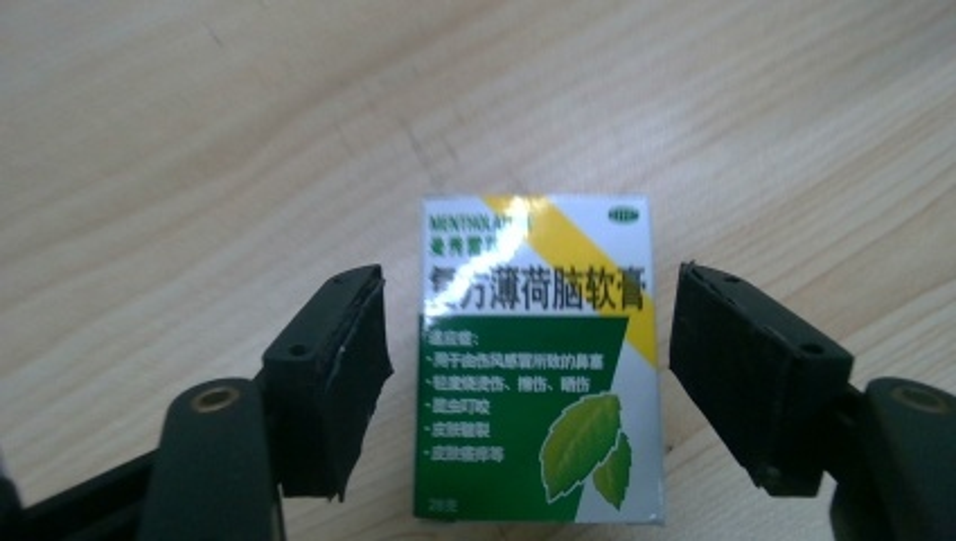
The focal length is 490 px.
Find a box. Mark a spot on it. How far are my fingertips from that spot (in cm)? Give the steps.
Where the fingertips would meet: pixel (520, 303), depth ≈ 11.4 cm
Box: pixel (540, 445), depth ≈ 8.7 cm
Forward = object depth - fingertip depth = 8.7 - 11.4 = -2.7 cm
Right of the fingertips ≈ 0.1 cm
Down from the fingertips ≈ 2.3 cm
Distance = √(forward² + right² + down²) = √((-2.7)² + 0.1² + 2.3²) = 3.5 cm
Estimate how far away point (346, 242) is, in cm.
14.5
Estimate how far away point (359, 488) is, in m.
0.132
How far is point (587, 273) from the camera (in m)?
0.092
